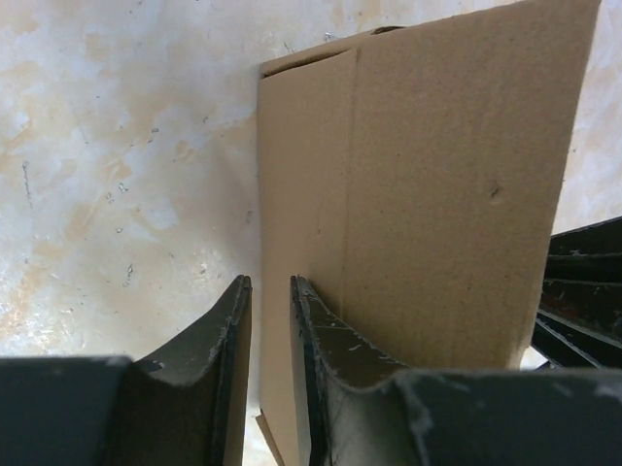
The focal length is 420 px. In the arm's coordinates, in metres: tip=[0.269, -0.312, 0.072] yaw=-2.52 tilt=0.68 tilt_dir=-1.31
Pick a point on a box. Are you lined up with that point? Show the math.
Box: pixel (416, 116)
Going straight down, the gripper lands at: (236, 245)
Gap right in the picture ≈ 0.018 m
Gap up in the picture ≈ 0.057 m
Picture right, in the arm's axes = (cos(yaw), sin(yaw)) = (cos(-2.52), sin(-2.52)) = (-0.813, -0.582)
Picture up, in the arm's axes = (-sin(yaw), cos(yaw)) = (0.582, -0.813)
Move = gap right × picture right + gap up × picture up = 0.018 × (-0.813, -0.582) + 0.057 × (0.582, -0.813) = (0.019, -0.057) m
Target = tip + move = (0.269, -0.312) + (0.019, -0.057) = (0.288, -0.369) m
Distance to move = √(0.019² + (-0.057)²) = 0.060 m
Lined up (within 0.02 m)? 0.060 ≥ 0.02, so no
